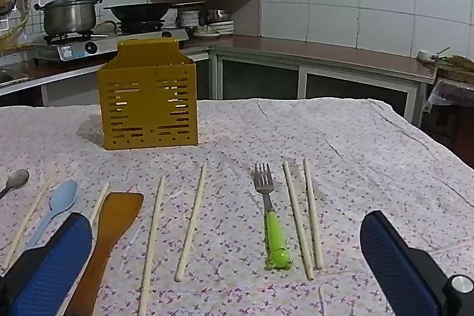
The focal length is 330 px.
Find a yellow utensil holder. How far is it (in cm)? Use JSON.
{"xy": [148, 84], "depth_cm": 48.0}
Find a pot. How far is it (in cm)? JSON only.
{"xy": [69, 13], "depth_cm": 120.0}
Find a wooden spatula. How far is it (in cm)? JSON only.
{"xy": [119, 211], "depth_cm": 34.4}
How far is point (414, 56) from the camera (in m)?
1.53
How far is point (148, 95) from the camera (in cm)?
48.4
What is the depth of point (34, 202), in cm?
34.9
